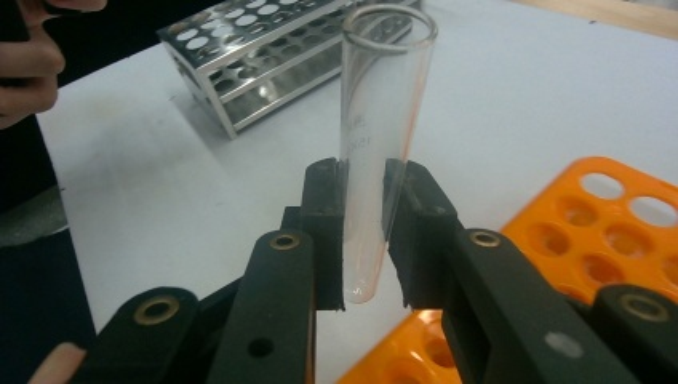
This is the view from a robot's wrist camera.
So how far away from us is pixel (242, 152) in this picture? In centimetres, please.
30.1
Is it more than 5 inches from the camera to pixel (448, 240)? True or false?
false
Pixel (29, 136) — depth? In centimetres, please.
104.0
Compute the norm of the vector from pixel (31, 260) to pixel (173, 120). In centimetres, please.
18.5
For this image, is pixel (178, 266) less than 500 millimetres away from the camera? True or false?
true
